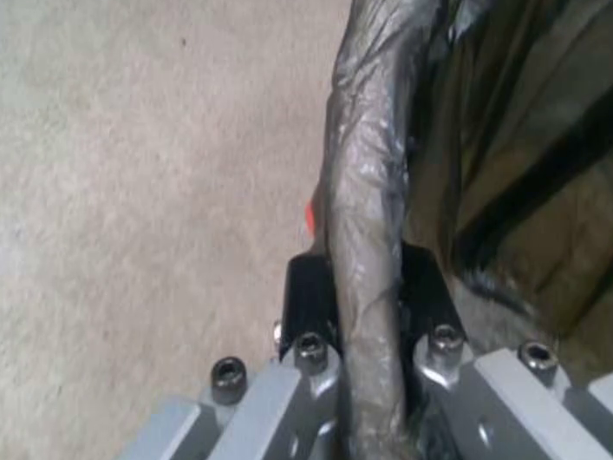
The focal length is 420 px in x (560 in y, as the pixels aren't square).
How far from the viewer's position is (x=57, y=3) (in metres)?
0.447

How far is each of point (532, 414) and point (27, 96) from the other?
18.29 inches

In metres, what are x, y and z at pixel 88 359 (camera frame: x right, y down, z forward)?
(-0.171, 0.076, 0.335)

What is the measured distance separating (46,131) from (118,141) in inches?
2.53

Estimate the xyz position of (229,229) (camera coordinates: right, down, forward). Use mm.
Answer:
(-70, 0, 387)

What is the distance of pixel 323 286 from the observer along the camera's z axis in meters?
0.120

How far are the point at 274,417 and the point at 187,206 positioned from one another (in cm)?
32.8

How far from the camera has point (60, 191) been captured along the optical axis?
1.236ft

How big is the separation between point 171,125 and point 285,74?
129mm

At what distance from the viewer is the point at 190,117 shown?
422mm

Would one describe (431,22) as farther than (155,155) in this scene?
No

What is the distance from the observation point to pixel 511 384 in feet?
0.266

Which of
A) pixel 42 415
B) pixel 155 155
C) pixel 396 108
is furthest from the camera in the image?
pixel 155 155

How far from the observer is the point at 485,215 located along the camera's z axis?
21.9cm

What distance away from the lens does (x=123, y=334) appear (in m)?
0.346

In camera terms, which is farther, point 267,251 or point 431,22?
point 267,251

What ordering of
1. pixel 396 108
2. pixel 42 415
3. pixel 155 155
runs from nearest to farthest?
1. pixel 396 108
2. pixel 42 415
3. pixel 155 155

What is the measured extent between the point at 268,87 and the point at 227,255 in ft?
0.500

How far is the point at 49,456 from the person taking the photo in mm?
308

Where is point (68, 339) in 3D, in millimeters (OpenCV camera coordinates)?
(-188, 65, 337)

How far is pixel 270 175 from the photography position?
41.4 cm

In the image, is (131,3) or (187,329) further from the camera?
(131,3)

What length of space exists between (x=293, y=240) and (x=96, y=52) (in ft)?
0.818
